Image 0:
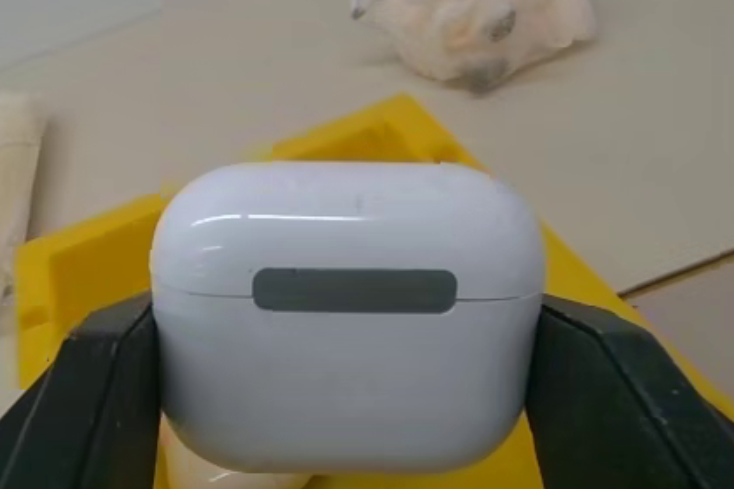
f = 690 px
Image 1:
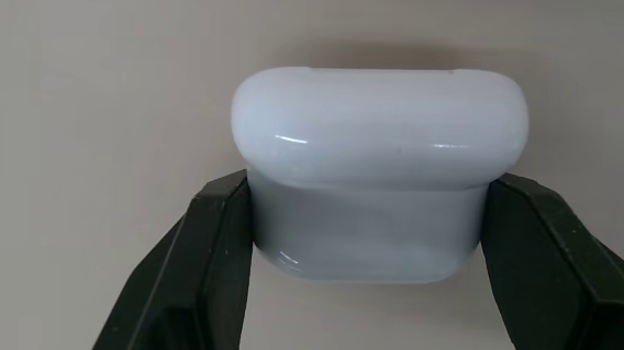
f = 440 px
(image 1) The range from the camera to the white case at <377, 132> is 0.074 m.
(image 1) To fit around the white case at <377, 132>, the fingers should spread 0.047 m.
